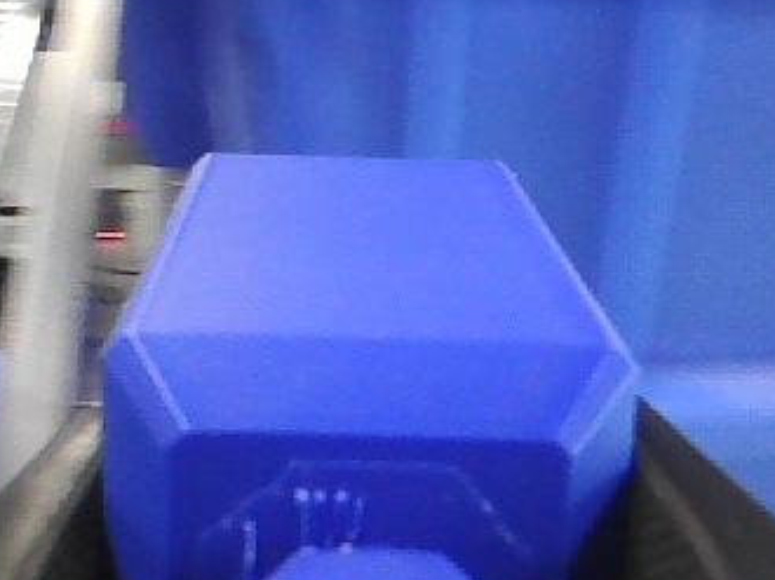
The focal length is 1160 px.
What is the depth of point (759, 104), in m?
0.35
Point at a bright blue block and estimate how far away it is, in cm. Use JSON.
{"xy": [360, 353], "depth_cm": 9.1}
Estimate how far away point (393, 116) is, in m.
0.33
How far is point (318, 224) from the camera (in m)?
0.12
